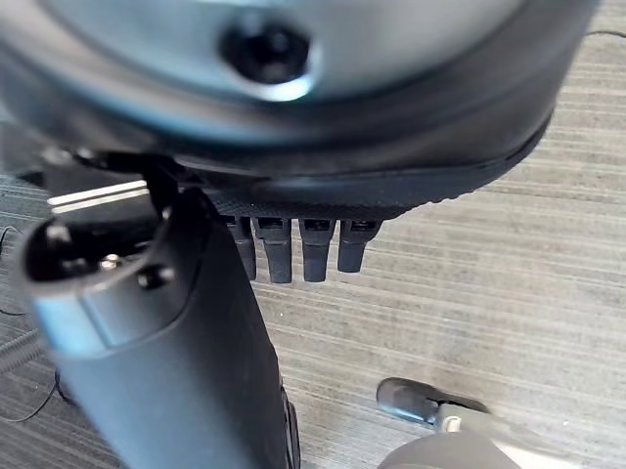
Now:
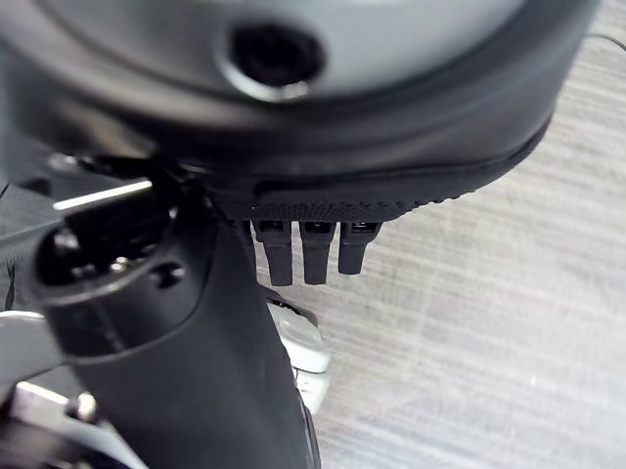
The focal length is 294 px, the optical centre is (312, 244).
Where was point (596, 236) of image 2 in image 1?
[623, 256]
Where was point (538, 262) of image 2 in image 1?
[556, 291]
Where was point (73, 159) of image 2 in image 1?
moved
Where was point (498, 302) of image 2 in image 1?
[515, 338]
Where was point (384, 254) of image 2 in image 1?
[386, 294]
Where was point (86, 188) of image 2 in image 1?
moved
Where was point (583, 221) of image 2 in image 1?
[605, 240]
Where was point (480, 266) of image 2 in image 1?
[490, 300]
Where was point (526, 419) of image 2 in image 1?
[561, 466]
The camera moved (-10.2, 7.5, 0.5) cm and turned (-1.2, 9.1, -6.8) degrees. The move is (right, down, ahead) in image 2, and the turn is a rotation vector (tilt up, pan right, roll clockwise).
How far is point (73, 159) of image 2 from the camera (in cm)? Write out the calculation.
Match in image 1: it moved, so can't triangulate
Estimated depth ≈ 5.2 cm
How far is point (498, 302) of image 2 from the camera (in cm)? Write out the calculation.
Match in image 1: (515, 338)
Lens distortion: small
With the camera's turn undone = (515, 338) rotated by (1.2, -9.1, 6.8) degrees = (441, 342)
Parallax in x = 441 − 498 = -57 px
Pixels from centre = 441 − 312 = 129 px
Depth = (focal length × move right − pixels from centre × move ahead) ÷ parallax = (294 × (-10.2) − 129 × 0.5) ÷ (-57) = (-2998.8 − 64.5) ÷ (-57) = -3063.3 ÷ (-57) = 53.7 cm
